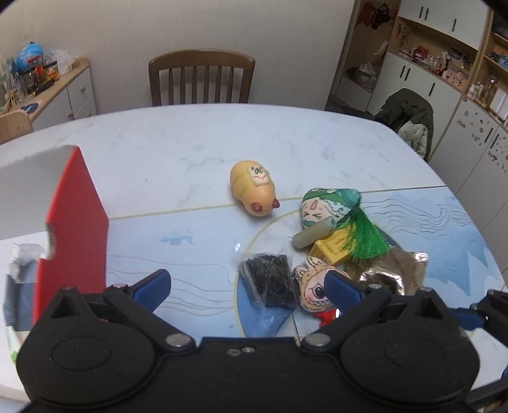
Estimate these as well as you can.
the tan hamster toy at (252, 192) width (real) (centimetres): 4.9
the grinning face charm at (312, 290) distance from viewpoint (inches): 7.9
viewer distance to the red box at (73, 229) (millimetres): 148
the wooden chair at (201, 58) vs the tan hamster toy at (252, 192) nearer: tan hamster toy
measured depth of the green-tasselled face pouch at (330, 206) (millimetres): 246
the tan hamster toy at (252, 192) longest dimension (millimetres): 72
